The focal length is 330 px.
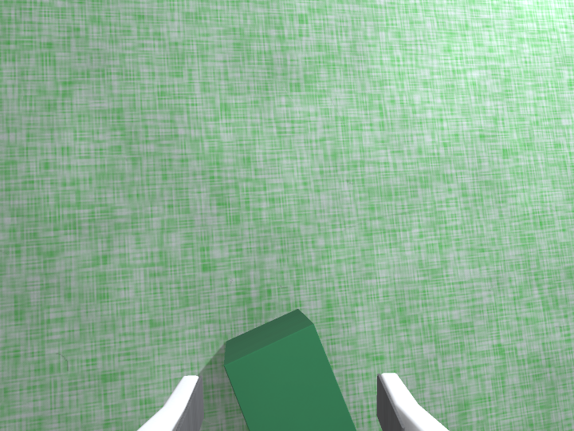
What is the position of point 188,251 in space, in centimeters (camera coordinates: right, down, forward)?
(-6.3, 2.3, 21.4)

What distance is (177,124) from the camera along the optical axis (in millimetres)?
221

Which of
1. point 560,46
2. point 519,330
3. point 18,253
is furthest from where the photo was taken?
point 560,46

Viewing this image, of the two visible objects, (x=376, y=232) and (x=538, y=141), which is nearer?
(x=376, y=232)

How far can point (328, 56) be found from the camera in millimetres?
242

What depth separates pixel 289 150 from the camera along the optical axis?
23.1 cm

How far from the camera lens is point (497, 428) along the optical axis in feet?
0.771

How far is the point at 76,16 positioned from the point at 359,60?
0.192 meters

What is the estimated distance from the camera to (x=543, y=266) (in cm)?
25.3

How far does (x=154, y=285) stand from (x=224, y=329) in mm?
52

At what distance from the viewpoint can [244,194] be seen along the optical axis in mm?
223

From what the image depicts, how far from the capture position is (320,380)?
174 millimetres

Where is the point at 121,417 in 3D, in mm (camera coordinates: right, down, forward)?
(-99, 120, 200)

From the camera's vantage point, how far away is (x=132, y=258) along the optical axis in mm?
209

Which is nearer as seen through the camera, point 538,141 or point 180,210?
point 180,210

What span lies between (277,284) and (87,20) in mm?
213

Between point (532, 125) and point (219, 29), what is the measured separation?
0.814 feet
